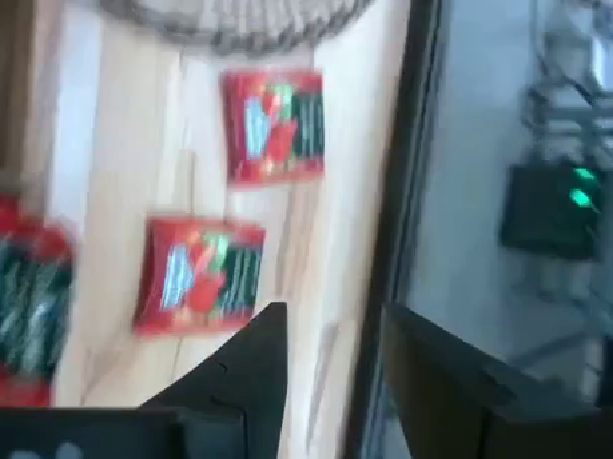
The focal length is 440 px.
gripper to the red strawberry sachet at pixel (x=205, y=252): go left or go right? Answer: left
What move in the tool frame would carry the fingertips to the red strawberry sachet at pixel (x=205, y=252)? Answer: left: 0.061 m, down: 0.034 m, forward: 0.130 m
